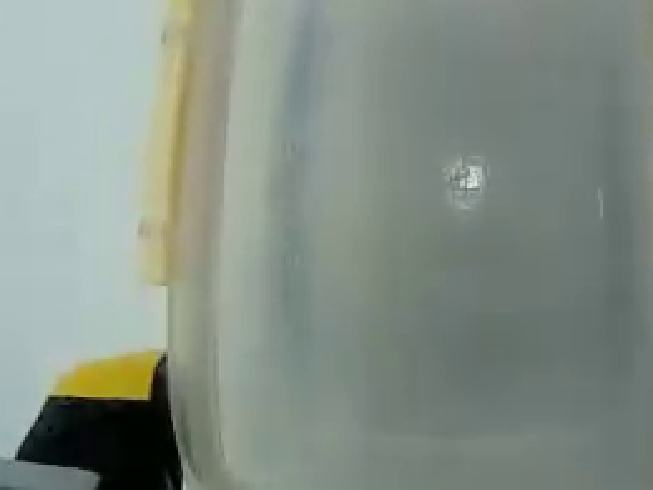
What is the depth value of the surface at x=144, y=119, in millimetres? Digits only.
196
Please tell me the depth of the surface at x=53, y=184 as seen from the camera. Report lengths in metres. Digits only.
0.211
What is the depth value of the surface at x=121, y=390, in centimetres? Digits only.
9.6
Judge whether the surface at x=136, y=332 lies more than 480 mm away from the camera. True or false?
False
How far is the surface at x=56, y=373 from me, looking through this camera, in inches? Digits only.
8.3
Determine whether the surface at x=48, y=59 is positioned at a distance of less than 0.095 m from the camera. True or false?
False
